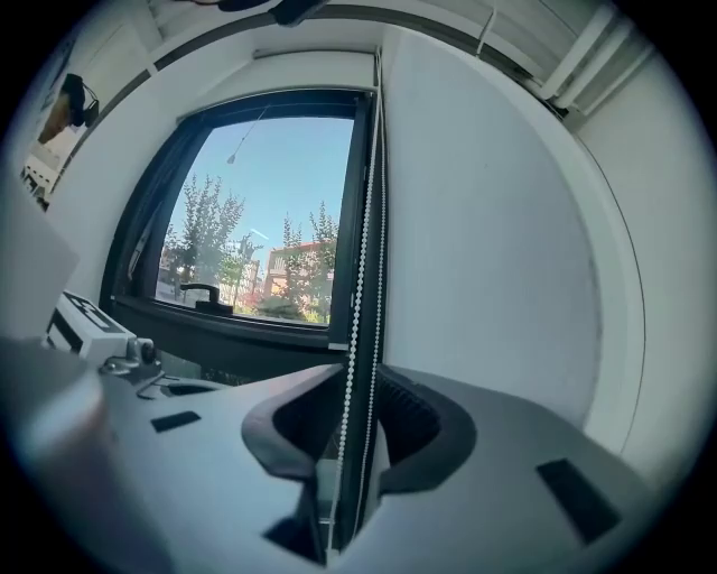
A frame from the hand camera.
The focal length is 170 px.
Operator: From the camera's point of view, is the surface at [294, 346] more than 50 centimeters away?
a. Yes
b. No
Robot: b.
Operator: What's the range from the camera to the surface at [338, 247]?
a. 29.1 centimeters
b. 120.0 centimeters
c. 59.1 centimeters
d. 14.4 centimeters
Robot: a.
Operator: What's the distance to the surface at [249, 353] from the camera position?
a. 9.8 centimeters
b. 15.8 centimeters
c. 25.3 centimeters
d. 40.6 centimeters
Robot: c.
Operator: How far is the surface at [391, 204] from the surface at [250, 388]?
a. 9.1 centimeters
b. 19.7 centimeters
c. 13.4 centimeters
d. 29.0 centimeters
Robot: d.
